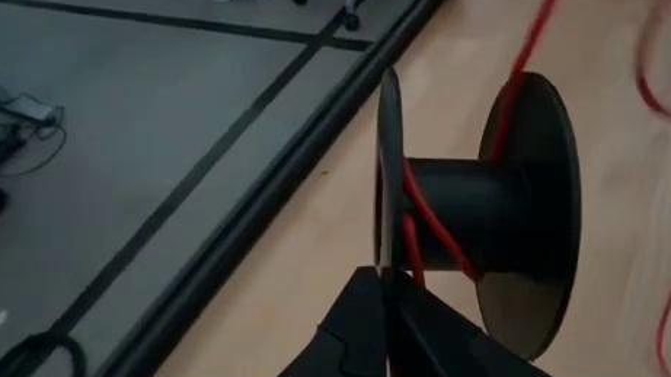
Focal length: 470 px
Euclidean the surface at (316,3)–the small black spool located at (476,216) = 221 cm
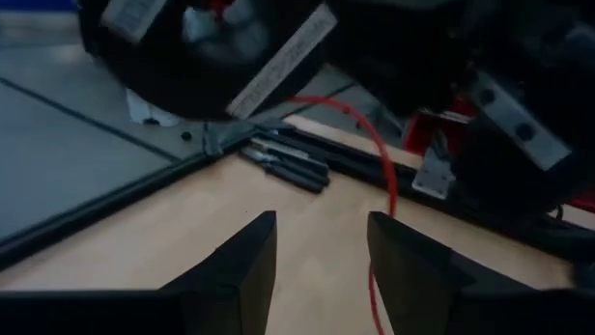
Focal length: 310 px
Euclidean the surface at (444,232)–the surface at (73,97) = 308 cm
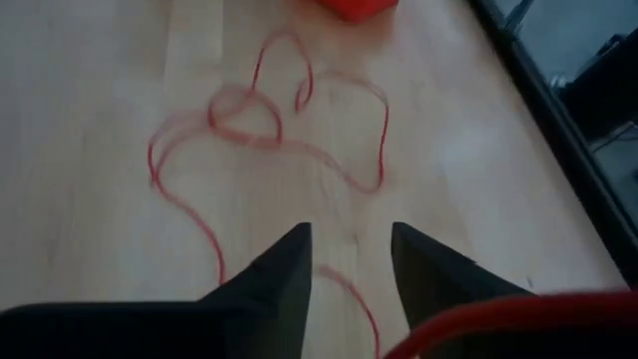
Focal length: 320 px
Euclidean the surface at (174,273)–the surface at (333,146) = 14 cm
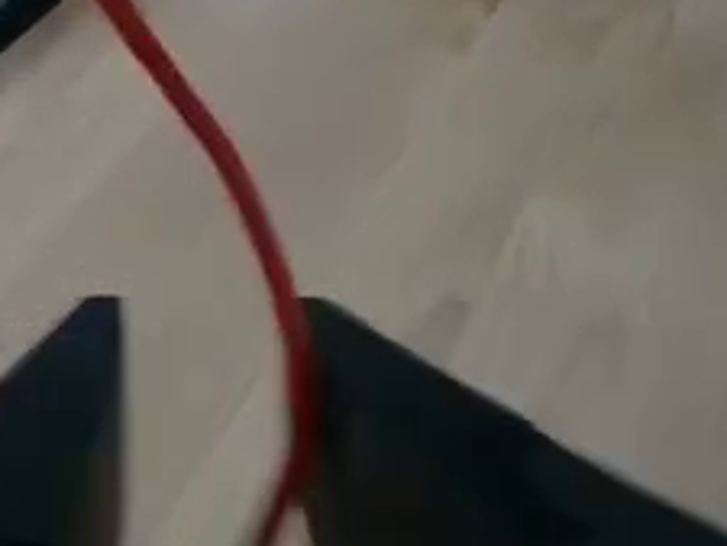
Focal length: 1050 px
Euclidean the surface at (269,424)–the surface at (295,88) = 15 cm
